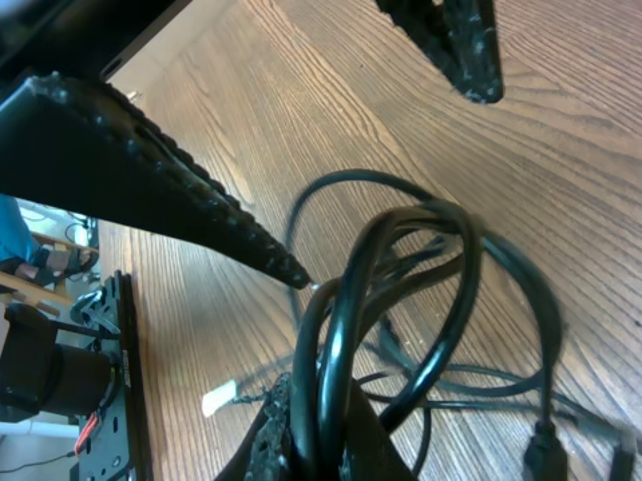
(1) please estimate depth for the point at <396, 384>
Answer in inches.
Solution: about 12.4 in
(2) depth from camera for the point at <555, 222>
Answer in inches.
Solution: about 11.8 in
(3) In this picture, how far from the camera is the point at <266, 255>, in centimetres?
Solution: about 10.8 cm
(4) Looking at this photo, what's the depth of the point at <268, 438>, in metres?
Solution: about 0.065 m
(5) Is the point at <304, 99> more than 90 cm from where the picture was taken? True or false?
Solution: false
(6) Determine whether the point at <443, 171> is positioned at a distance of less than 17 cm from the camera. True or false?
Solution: false
